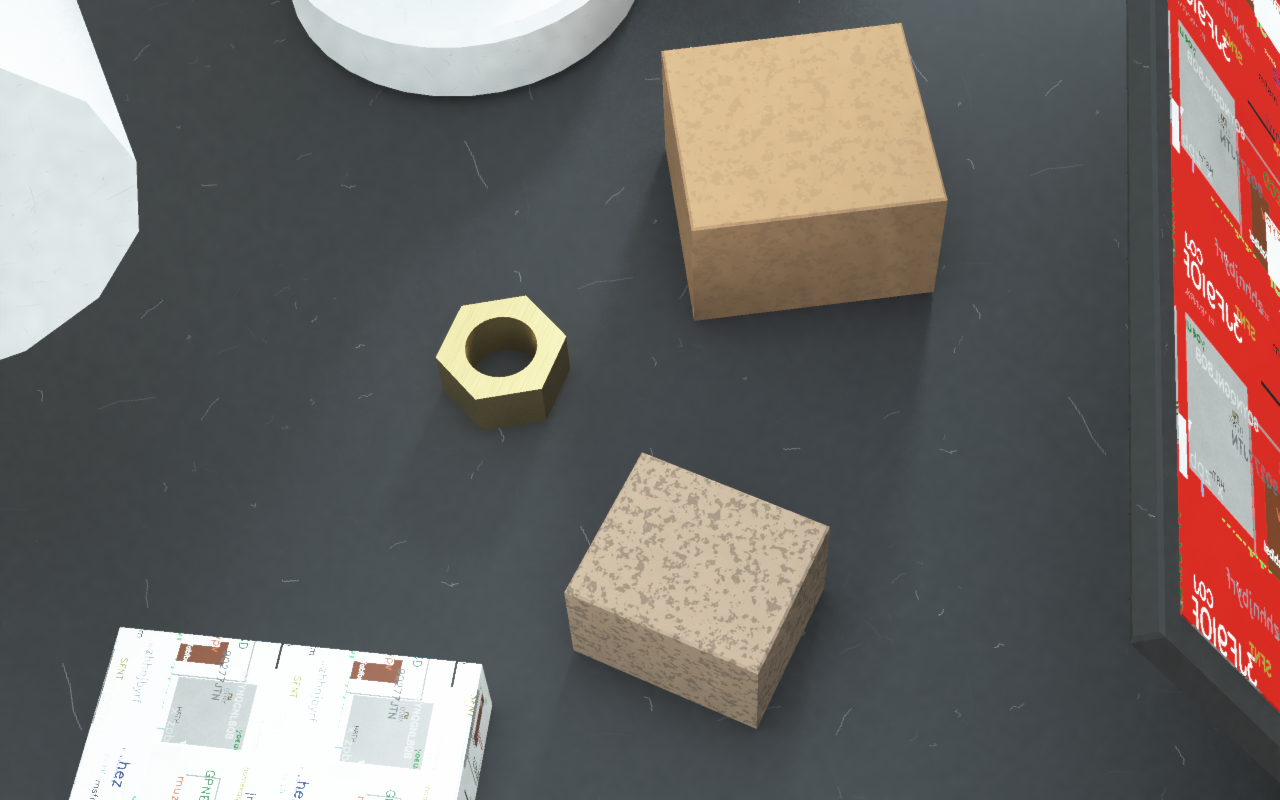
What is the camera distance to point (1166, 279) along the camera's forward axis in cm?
46.3

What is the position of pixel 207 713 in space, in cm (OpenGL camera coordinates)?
(-12.8, -9.3, -57.8)

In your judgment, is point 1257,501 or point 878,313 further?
point 878,313

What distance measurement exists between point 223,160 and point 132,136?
38mm

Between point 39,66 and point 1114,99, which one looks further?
point 1114,99

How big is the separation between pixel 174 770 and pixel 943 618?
0.241 meters

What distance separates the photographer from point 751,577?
1.912ft

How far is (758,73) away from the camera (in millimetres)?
673

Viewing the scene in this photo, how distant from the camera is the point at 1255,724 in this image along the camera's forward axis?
442 mm

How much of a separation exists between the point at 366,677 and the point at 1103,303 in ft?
0.944

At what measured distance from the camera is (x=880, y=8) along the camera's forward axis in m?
0.759

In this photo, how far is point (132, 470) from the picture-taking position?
66.1 centimetres

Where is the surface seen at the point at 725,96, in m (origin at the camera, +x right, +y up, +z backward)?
(0.029, 0.104, -0.668)

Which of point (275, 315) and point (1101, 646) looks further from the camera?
point (275, 315)

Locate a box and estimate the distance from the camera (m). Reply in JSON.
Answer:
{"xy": [802, 171], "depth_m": 0.650}

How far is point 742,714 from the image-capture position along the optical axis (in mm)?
597

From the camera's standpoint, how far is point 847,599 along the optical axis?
62.5 cm

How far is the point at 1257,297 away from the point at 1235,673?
121mm
